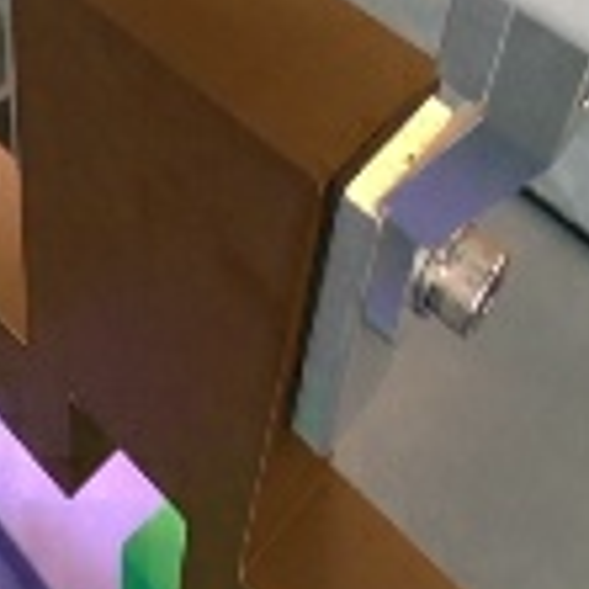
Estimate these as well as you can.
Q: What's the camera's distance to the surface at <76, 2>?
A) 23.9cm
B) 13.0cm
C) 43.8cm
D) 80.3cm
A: B
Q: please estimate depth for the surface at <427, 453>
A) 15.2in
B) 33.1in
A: A
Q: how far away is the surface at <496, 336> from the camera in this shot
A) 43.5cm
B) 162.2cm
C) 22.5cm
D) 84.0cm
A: A
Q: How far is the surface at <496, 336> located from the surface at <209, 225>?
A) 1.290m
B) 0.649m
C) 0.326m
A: C
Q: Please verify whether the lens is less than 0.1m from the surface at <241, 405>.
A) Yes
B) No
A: B
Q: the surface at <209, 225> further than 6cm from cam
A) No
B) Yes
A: B
